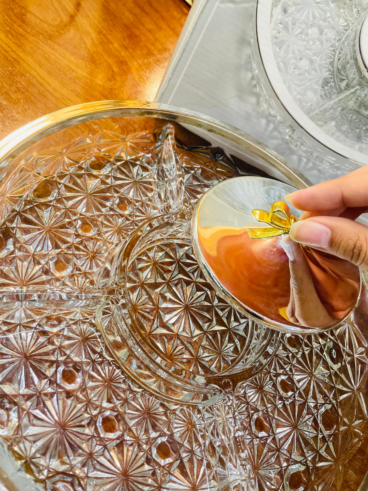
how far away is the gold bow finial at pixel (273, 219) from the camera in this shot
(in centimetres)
23.3cm
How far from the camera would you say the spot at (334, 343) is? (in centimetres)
28.0cm
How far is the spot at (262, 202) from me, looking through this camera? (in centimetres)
25.5cm
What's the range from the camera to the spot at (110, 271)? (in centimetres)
26.1cm
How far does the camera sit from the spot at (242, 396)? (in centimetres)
25.9cm
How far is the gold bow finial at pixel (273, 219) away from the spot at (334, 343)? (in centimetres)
8.9cm
